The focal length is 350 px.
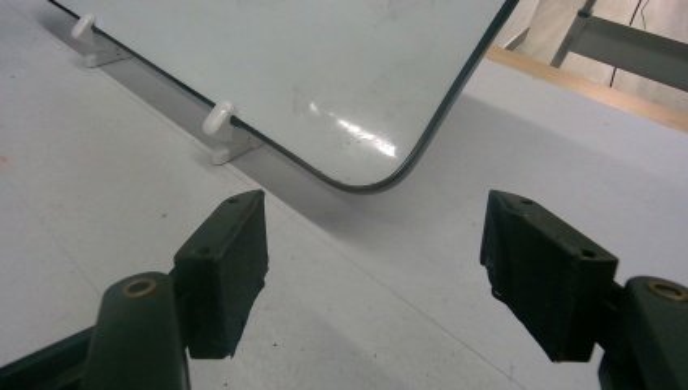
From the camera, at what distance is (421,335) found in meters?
0.160

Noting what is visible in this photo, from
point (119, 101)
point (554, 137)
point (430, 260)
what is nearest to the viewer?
point (430, 260)

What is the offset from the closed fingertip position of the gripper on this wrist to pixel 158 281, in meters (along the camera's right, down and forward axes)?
(-0.045, 0.009, -0.044)

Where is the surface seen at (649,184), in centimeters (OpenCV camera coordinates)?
(22.6, -0.8, 25.6)

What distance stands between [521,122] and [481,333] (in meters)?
0.202

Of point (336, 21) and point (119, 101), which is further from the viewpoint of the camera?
point (119, 101)

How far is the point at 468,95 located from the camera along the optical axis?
318 millimetres

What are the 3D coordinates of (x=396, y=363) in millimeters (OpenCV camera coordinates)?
(23, 72, 151)

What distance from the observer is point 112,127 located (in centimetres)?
24.2

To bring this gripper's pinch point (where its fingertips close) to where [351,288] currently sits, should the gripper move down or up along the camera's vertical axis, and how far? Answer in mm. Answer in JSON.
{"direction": "down", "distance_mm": 37}

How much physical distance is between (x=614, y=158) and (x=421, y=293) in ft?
0.704

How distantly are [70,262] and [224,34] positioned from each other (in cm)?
15.7

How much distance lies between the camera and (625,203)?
239mm

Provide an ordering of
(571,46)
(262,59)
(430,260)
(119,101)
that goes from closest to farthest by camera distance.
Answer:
1. (430,260)
2. (262,59)
3. (119,101)
4. (571,46)

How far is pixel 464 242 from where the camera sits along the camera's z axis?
0.200m

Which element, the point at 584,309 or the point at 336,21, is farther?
the point at 336,21

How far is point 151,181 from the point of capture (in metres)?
0.211

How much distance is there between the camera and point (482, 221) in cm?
21.4

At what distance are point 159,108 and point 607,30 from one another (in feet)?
5.518

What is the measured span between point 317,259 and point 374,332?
46 millimetres

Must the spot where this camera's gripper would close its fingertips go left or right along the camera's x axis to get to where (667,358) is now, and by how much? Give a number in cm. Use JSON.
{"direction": "right", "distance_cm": 3.7}

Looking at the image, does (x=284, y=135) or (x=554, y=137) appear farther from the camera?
(x=554, y=137)

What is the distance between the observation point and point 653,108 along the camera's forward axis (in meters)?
0.379

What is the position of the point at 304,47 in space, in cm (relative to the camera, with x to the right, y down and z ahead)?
(-2.2, -8.4, 20.1)

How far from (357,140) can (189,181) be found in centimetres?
10.9

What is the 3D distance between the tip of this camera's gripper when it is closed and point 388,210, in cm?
10.2

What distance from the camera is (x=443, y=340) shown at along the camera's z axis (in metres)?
0.159
